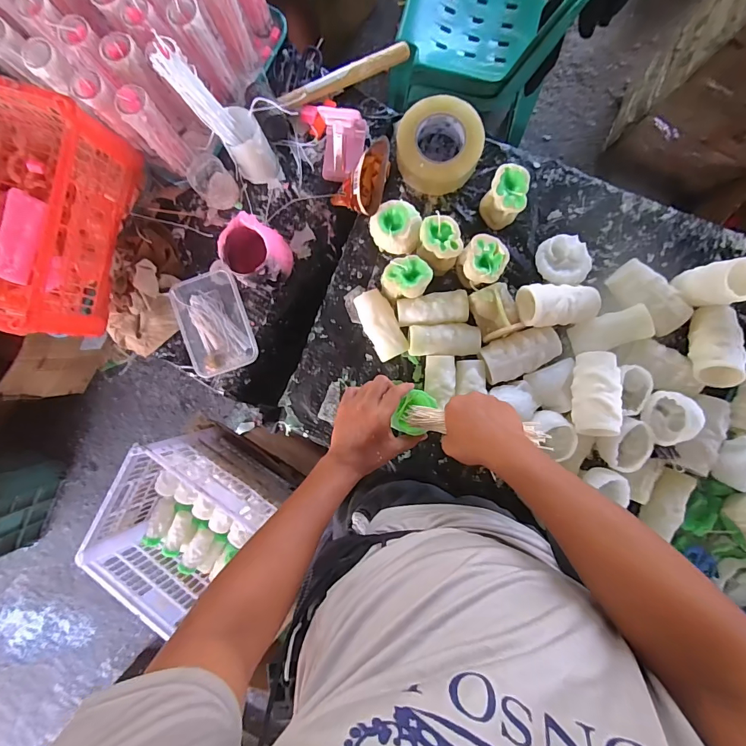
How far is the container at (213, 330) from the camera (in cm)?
66.9
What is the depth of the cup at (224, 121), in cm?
57.8
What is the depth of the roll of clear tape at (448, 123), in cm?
64.0
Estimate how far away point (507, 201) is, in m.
0.591
